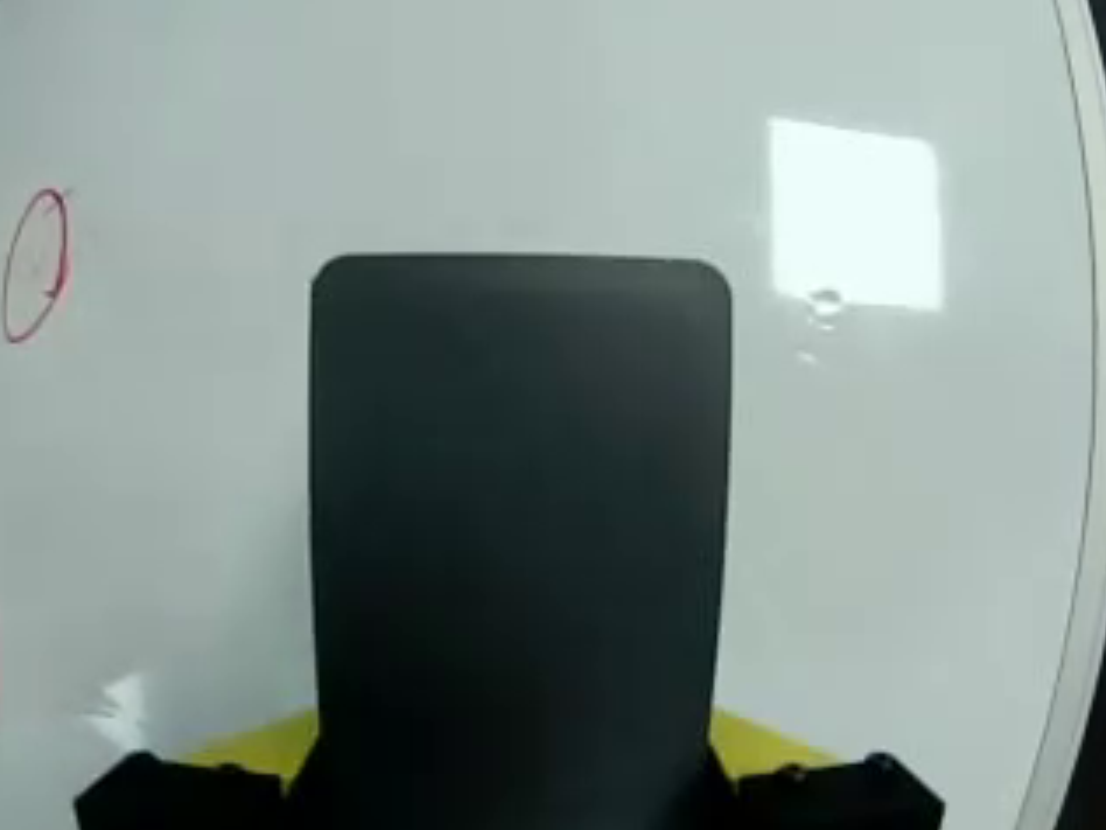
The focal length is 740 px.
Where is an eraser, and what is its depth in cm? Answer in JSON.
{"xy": [516, 618], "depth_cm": 8.4}
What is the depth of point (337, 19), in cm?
19.6
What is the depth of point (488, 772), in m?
0.09
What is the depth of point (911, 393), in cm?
17.1
